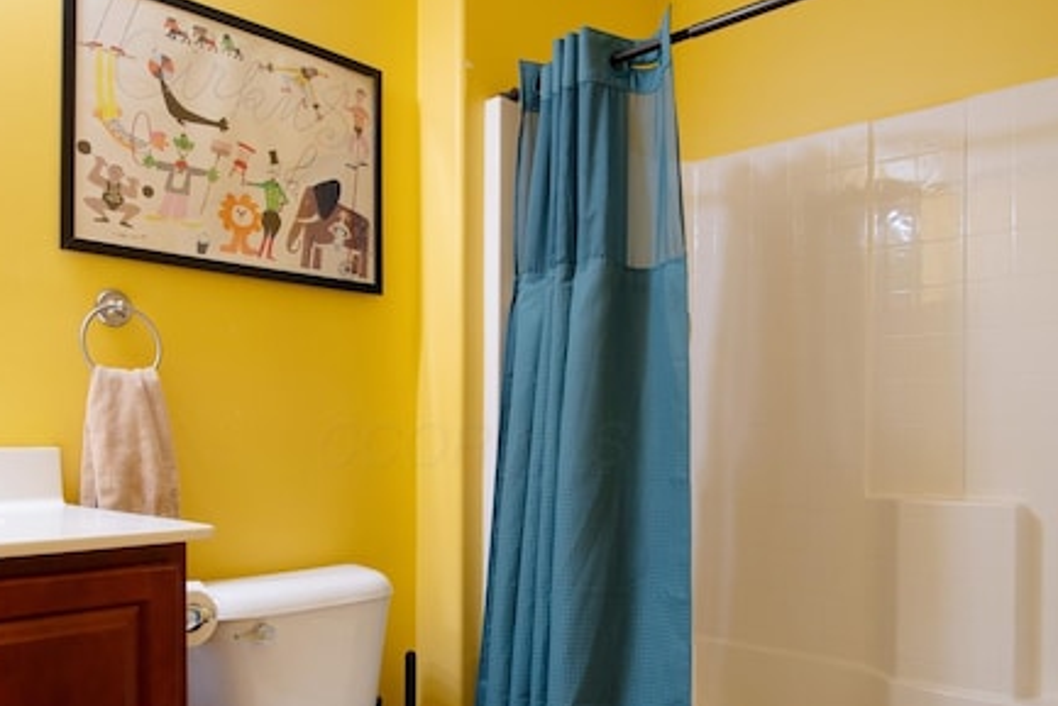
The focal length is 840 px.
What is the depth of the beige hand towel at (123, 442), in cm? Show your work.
Edges: (133, 368), (133, 513)
Actual size ≈ 26.6 cm
Apparent size = 513 - 368 = 145 px
Distance from the camera = focal length * actual size / apparent size = 840 * 26.6 / 145 = 154.1 cm
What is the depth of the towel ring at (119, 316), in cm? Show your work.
Edges: (78, 337), (161, 338)
Actual size ≈ 15.8 cm
Apparent size = sqrt((161 - 78)^2 + (338 - 337)^2) = 83 px
Distance from the camera = focal length * actual size / apparent size = 840 * 15.8 / 83 = 159.9 cm
